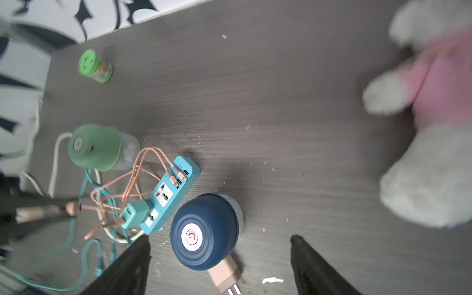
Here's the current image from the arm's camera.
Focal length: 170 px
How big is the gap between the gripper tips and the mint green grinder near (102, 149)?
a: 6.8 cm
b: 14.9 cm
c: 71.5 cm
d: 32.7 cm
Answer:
d
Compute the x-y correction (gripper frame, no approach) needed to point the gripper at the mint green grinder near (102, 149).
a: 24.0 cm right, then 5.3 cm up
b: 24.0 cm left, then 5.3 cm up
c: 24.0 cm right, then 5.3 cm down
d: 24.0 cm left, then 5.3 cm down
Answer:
d
